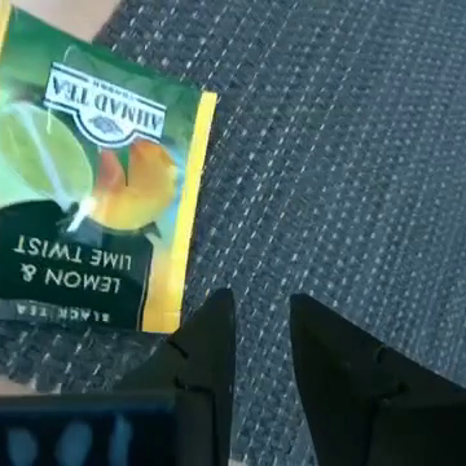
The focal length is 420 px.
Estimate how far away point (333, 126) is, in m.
0.171
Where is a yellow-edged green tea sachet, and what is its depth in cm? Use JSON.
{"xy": [58, 245], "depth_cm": 11.1}
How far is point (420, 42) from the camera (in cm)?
20.5
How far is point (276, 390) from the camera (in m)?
0.154
